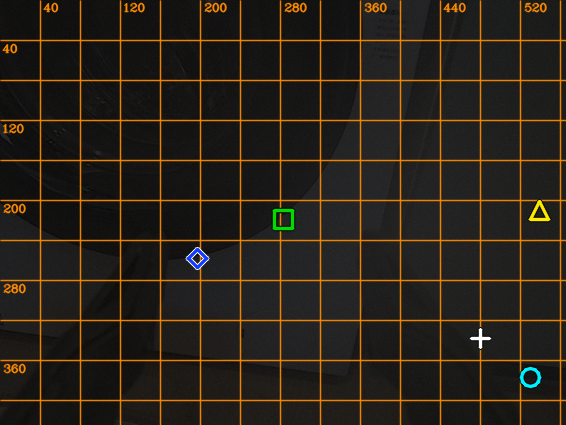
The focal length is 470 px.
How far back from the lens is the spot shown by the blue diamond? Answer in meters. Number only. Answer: 0.619
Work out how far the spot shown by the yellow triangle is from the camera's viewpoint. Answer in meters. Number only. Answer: 0.581
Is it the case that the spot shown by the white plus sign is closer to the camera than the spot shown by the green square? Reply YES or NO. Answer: NO
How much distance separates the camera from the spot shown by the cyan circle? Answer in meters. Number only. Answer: 0.745
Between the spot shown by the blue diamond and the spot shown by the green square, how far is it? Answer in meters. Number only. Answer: 0.127
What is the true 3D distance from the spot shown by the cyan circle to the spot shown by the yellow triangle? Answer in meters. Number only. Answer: 0.304
